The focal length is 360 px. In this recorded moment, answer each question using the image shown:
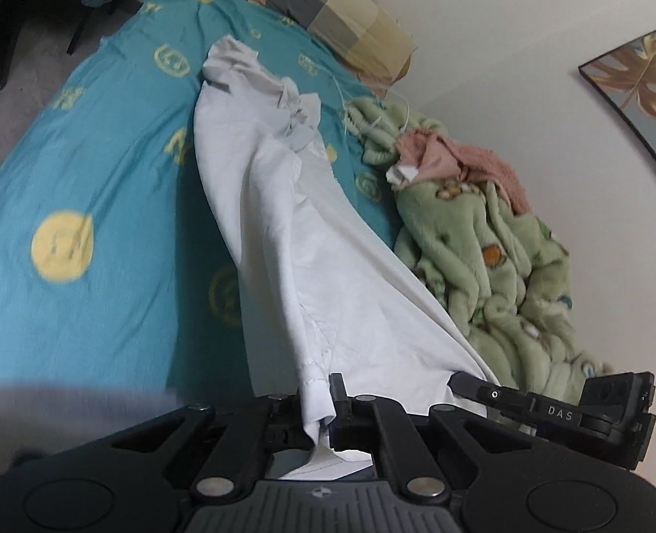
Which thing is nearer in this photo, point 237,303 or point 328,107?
point 237,303

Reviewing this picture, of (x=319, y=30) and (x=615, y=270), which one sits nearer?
(x=615, y=270)

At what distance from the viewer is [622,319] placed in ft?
2.341

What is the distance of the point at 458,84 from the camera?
145.9 cm

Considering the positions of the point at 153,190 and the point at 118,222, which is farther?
the point at 153,190

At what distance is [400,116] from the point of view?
37.22 inches

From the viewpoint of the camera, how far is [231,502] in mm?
55

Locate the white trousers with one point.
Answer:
(279,211)

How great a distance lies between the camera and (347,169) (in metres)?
0.750

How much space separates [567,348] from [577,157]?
712 millimetres

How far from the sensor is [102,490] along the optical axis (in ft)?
0.160

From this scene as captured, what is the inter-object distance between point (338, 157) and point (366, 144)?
19.2 cm

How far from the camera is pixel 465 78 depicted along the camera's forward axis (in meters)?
1.427

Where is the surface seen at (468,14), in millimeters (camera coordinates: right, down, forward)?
(579, -1061, 1142)

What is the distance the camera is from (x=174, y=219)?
0.374 m

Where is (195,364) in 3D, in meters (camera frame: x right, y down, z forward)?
(-0.129, 0.094, 0.324)

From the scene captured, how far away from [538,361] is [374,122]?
70.8 centimetres

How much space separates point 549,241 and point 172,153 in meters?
0.767
